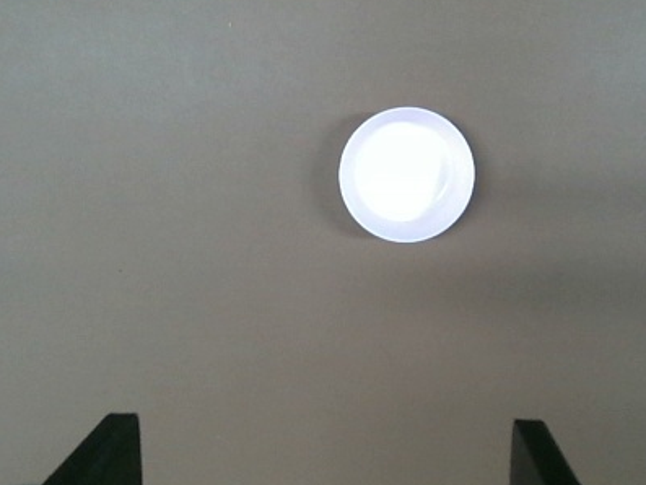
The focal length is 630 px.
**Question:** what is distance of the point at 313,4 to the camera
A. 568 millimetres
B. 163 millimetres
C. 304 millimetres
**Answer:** A

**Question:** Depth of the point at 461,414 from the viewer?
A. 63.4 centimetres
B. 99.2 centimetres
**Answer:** A

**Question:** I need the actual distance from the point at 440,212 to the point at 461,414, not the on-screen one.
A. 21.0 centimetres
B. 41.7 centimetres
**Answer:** A

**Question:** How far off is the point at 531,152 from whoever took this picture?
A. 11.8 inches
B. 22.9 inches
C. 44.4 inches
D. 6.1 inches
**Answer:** B

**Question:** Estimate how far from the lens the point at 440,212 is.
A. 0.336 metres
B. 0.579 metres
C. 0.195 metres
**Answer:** B

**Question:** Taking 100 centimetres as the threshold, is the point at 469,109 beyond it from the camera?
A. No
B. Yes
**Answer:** A

